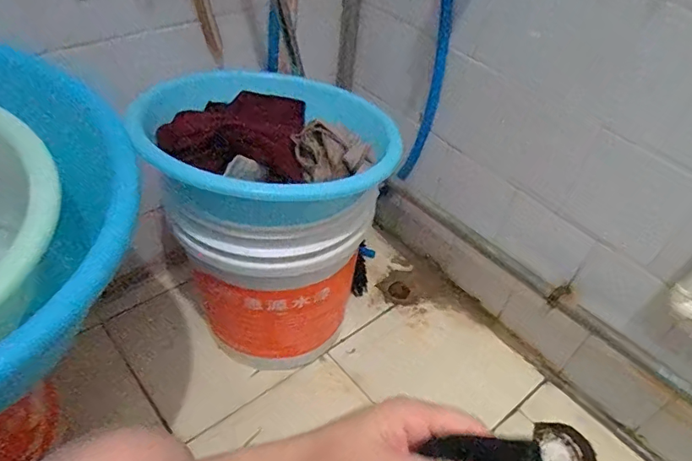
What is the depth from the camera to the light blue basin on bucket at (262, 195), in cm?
64.8
